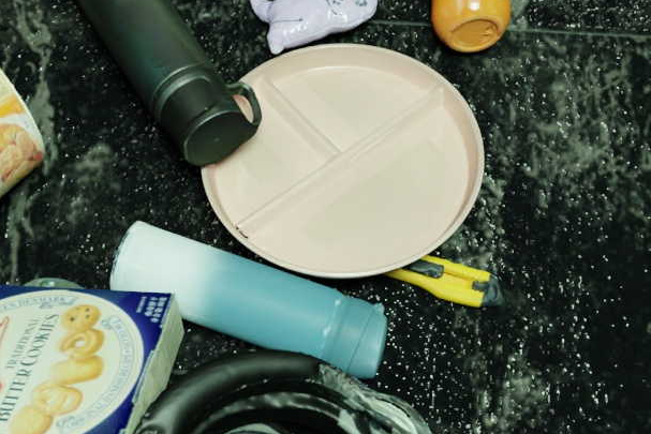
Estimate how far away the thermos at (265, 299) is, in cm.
77.4
